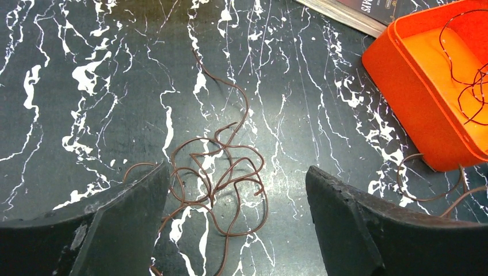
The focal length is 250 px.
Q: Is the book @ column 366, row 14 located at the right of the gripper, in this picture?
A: yes
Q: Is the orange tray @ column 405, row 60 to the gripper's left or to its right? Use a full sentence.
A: In the photo, the orange tray @ column 405, row 60 is found to the right of the gripper.
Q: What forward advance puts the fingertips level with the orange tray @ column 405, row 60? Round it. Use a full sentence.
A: The forward distance from the fingertips along the gripper's axis to the orange tray @ column 405, row 60 is 16 centimetres.
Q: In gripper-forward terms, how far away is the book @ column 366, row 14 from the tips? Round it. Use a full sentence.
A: Only counting the approach direction, the book @ column 366, row 14 is forward of the fingertip plane by 27 centimetres.
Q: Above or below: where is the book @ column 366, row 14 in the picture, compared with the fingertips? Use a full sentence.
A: The book @ column 366, row 14 appears above the fingertips in the picture.
